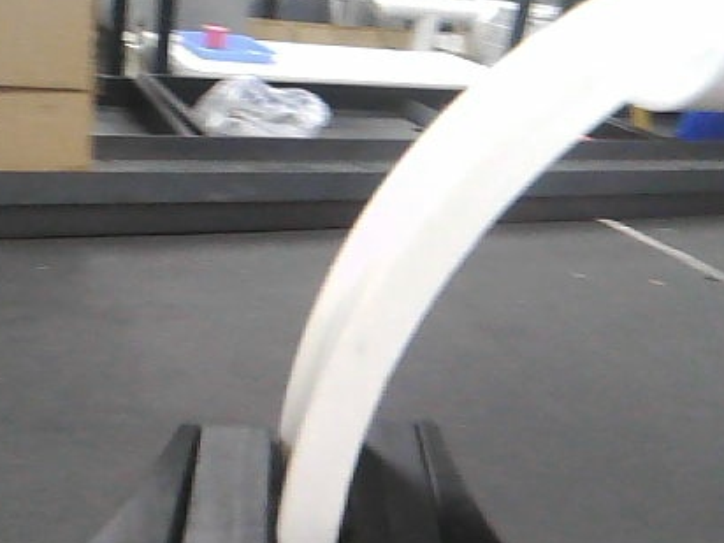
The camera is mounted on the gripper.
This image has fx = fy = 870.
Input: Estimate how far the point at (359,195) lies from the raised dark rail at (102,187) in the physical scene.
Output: 0.324 metres
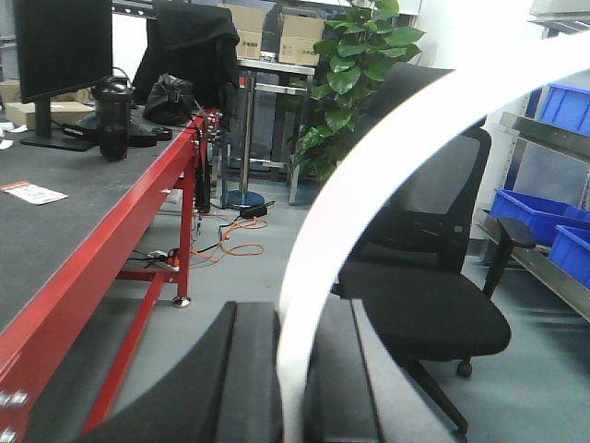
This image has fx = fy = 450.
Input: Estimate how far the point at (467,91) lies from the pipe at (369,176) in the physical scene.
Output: 0.022 metres
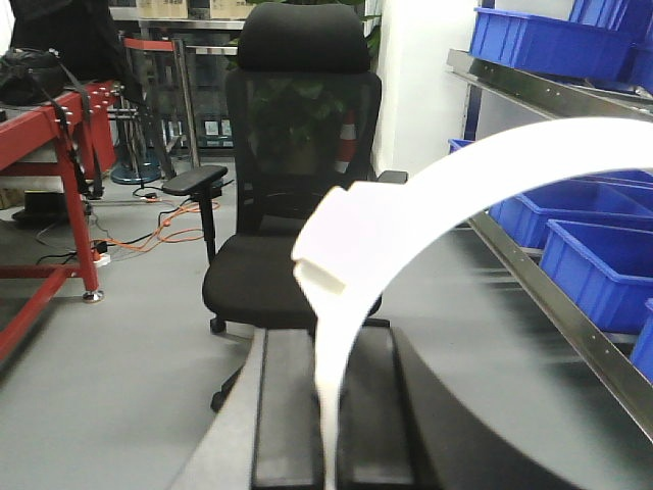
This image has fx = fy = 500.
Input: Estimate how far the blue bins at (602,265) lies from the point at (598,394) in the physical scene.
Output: 0.542 metres
